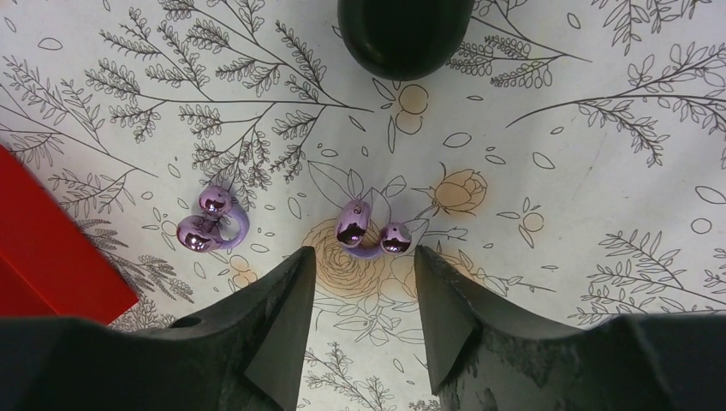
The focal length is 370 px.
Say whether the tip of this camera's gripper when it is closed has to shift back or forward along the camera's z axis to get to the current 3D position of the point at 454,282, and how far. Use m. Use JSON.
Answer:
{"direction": "back", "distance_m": 0.048}

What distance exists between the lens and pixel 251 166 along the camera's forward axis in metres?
0.153

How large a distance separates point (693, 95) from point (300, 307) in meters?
0.140

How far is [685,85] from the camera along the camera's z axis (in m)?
0.115

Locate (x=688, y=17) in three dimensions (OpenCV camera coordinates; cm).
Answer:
(9.5, -5.7, 10.9)

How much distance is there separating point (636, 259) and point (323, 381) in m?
0.150

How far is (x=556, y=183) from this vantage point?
13.3cm

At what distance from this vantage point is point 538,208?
137 mm

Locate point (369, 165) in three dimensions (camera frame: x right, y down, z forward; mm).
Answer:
(1, -17, 143)

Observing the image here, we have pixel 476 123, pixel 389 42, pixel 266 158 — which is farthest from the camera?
pixel 266 158

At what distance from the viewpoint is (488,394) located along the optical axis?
6.3 cm

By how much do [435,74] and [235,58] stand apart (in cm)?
7.5

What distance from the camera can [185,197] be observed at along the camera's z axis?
165 mm

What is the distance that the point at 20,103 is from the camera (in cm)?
16.4

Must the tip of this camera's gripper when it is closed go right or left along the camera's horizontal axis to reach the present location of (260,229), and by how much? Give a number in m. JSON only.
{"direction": "left", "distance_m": 0.046}

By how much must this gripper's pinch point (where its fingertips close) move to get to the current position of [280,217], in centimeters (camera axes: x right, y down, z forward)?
(-3.6, -1.5, 1.0)

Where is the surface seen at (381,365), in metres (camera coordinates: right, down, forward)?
(0.007, 0.075, 0.177)

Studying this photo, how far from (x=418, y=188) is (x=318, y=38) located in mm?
65

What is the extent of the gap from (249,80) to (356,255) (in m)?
0.081

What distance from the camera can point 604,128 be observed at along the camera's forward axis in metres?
0.123

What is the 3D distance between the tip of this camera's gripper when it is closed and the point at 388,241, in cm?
1.1

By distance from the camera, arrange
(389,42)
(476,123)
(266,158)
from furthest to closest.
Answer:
1. (266,158)
2. (476,123)
3. (389,42)

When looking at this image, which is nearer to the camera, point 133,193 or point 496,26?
point 496,26

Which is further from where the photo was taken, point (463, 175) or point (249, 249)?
point (249, 249)

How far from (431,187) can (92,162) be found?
15.3 cm

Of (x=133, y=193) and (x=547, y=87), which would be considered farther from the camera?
(x=133, y=193)

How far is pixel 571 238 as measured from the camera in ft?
0.454
